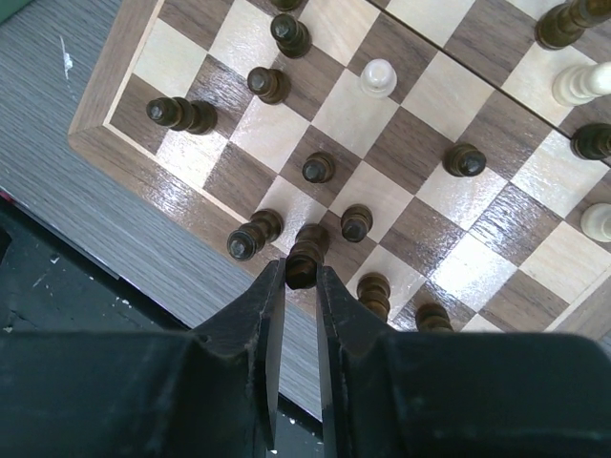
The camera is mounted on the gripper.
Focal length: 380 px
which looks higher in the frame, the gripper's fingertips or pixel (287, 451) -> the gripper's fingertips
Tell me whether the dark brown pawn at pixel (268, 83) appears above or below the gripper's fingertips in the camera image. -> above
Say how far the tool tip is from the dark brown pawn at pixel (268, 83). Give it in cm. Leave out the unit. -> 7.9
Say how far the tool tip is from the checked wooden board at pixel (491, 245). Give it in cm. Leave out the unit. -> 9.6
